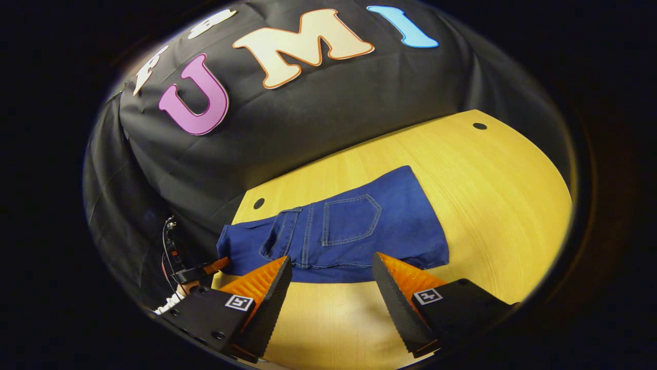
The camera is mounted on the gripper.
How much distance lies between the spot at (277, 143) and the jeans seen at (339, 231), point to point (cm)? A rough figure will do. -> Approximately 41cm.
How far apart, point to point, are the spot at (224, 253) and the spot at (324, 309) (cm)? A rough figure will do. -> Approximately 39cm.
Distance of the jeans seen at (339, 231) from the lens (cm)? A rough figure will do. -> Approximately 31cm.
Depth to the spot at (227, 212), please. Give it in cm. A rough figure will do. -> Approximately 76cm.
